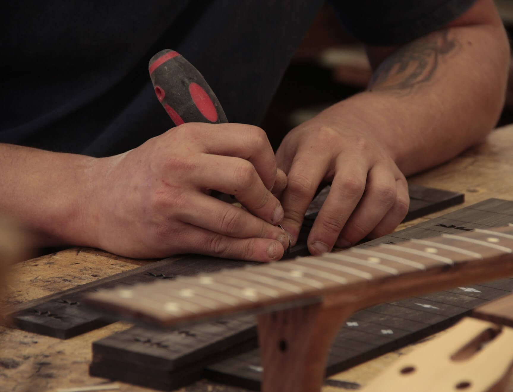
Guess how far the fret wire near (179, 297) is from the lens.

Its depth is about 0.564 metres.

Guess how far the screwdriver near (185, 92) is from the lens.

Its depth is about 0.858 metres.

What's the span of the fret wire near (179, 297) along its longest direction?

It comes to about 0.047 metres.

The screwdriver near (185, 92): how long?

It comes to about 0.212 metres.

